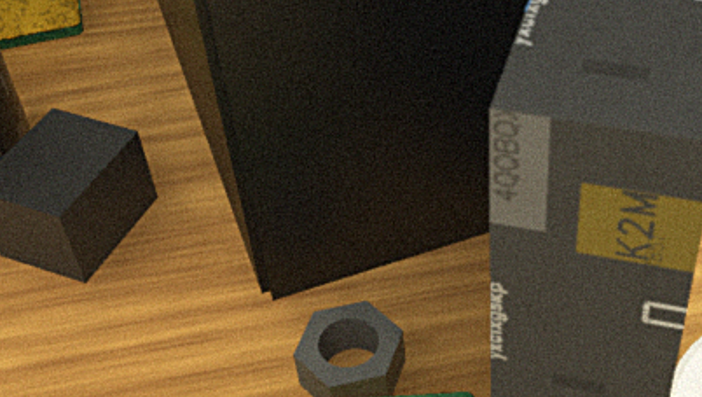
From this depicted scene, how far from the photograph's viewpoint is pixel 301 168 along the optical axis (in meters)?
0.43

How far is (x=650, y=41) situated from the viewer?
0.27 m

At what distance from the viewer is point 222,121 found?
41.5cm

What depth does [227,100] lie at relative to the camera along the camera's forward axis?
1.325 feet

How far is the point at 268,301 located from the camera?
0.48 m

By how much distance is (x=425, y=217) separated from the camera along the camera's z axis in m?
0.48

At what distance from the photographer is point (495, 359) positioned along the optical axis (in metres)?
0.32
